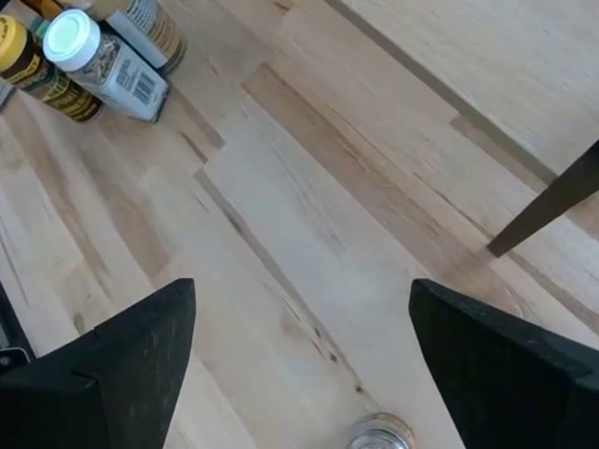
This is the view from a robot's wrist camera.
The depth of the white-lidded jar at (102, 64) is 31.8 centimeters.
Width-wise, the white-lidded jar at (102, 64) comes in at 4.8 centimeters.
